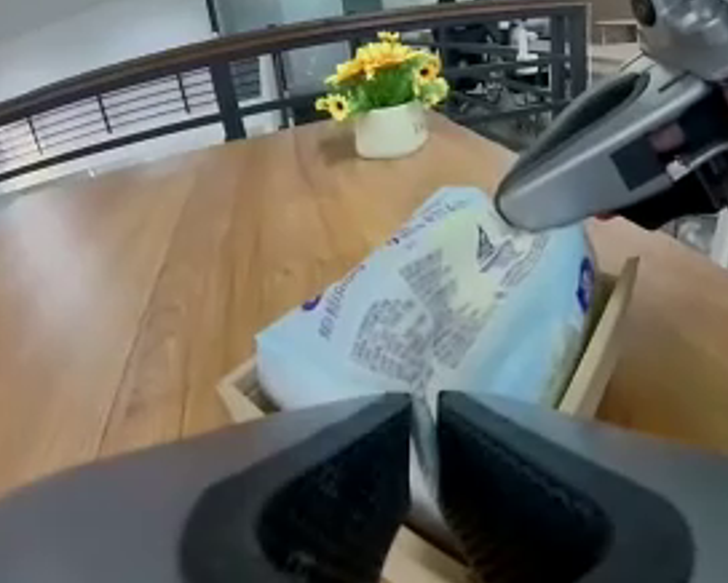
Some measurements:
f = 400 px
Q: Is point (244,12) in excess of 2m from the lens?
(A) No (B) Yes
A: (B)
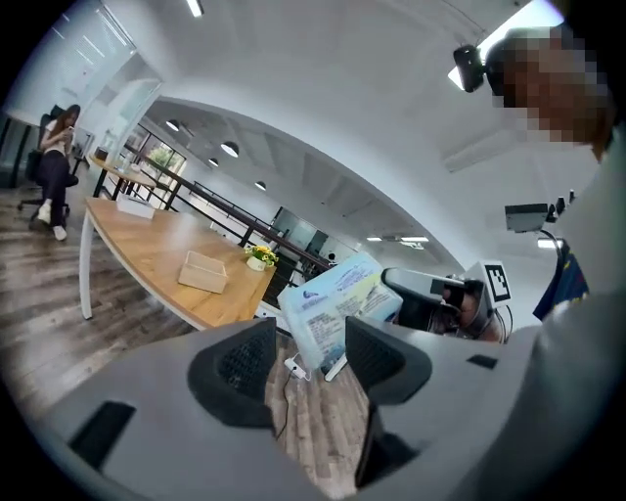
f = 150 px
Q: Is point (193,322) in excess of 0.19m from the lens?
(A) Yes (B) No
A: (A)
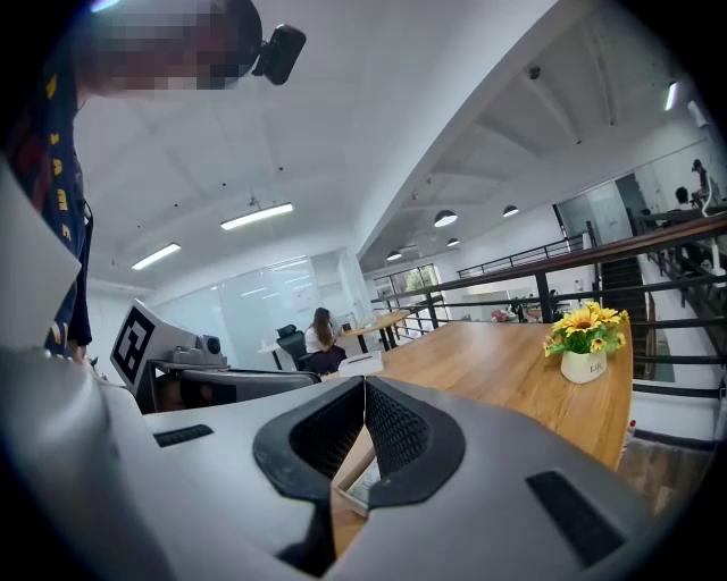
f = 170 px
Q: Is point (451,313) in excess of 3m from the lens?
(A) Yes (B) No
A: (A)
